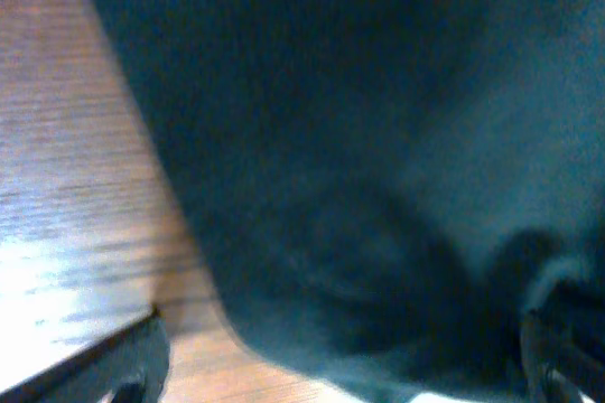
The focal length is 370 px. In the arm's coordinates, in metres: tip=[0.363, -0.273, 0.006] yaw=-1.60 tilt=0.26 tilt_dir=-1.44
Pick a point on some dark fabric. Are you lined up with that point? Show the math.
Dark fabric: pixel (430, 155)
Going straight down, the gripper lands at: (332, 301)
Gap right in the image ~ 0.027 m
Gap up in the image ~ 0.043 m
Image right, in the arm's axes = (cos(yaw), sin(yaw)) = (cos(-1.60), sin(-1.60)) = (-0.029, -1.000)
Image up, in the arm's axes = (-sin(yaw), cos(yaw)) = (1.000, -0.029)
Move = gap right * image right + gap up * image up = 0.027 * (-0.029, -1.000) + 0.043 * (1.000, -0.029) = (0.042, -0.028) m
Goal = tip + move = (0.363, -0.273) + (0.042, -0.028) = (0.405, -0.301) m
Length of the move = sqrt(0.042**2 + (-0.028)**2) = 0.050 m
Lined up (within 0.02 m)? 0.050 >= 0.02, so no
